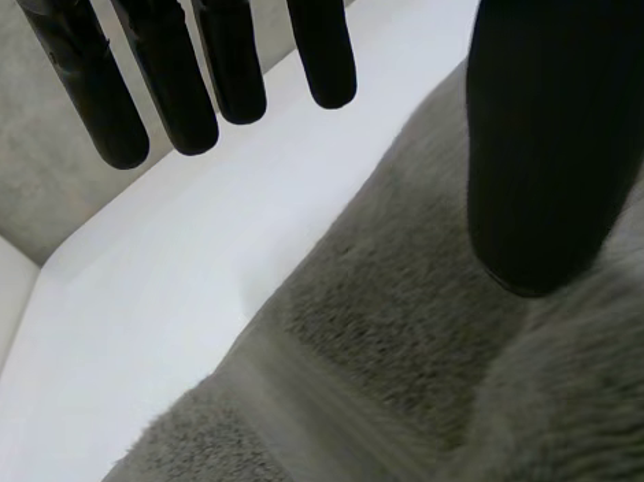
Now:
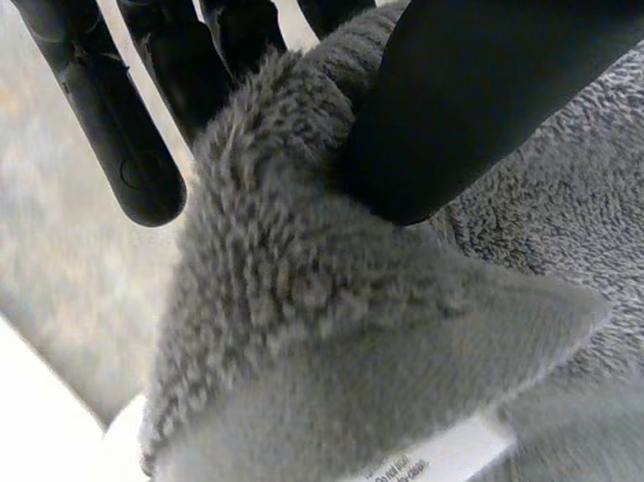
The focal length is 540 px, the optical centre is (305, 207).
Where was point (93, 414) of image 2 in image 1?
[22, 253]
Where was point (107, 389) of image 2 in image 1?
[35, 226]
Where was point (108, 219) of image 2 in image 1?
[1, 18]
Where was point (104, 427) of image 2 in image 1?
[38, 267]
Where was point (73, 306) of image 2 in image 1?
out of view
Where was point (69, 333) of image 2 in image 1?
out of view
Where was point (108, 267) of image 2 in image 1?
[12, 81]
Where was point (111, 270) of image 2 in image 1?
[16, 84]
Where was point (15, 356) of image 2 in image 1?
out of view
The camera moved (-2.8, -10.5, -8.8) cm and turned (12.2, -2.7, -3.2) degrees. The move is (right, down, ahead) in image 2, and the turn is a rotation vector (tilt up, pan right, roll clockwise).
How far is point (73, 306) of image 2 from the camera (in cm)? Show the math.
Same point in image 1: out of view, so can't triangulate
Depth by eye: about 69.3 cm
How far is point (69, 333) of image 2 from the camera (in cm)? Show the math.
Same point in image 1: out of view, so can't triangulate
Depth by eye: about 69.9 cm
